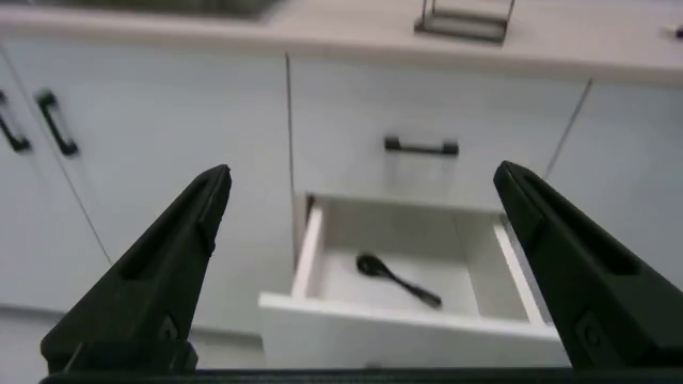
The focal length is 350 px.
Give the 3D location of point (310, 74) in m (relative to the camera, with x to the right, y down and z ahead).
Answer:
(-0.036, -0.157, 0.439)

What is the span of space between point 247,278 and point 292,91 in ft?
1.248

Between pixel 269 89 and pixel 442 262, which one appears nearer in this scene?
pixel 269 89

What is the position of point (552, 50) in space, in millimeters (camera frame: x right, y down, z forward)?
(269, -187, 434)

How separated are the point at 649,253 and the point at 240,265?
0.700 metres

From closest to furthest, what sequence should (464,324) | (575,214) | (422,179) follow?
(575,214)
(464,324)
(422,179)

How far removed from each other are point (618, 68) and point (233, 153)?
0.501 meters

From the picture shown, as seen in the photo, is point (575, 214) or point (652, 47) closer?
point (575, 214)

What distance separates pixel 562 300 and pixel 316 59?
39.7 centimetres

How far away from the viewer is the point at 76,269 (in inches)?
27.14

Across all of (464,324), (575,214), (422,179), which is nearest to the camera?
(575,214)

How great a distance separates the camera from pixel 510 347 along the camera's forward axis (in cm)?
39.0

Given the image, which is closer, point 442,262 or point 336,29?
point 336,29

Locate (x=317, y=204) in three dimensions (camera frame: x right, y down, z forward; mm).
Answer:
(-35, 9, 583)

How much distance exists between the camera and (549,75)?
1.348 feet

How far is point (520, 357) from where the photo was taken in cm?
40.1

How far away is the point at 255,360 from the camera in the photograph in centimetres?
82.9

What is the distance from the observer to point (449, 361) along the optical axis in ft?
1.355

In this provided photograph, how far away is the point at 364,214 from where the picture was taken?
29.65 inches

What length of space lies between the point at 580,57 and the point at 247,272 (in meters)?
0.607

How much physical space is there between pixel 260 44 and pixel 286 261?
373 mm

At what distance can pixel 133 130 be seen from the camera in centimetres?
50.7

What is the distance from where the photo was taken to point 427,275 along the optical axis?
0.649 m
